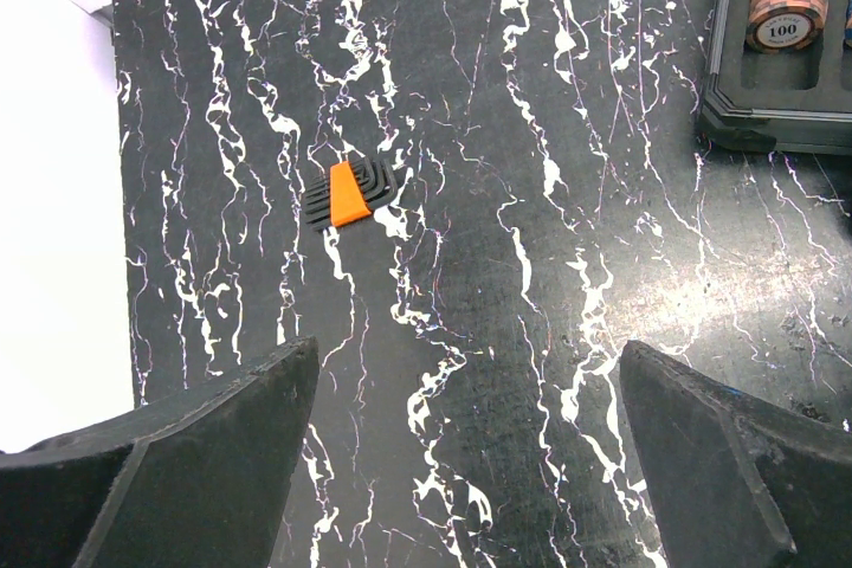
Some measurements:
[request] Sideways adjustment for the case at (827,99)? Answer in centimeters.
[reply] right: 20.0 centimeters
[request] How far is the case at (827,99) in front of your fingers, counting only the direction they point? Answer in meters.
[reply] around 0.181 meters
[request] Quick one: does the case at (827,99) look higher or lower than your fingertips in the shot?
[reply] higher
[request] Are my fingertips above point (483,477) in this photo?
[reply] yes
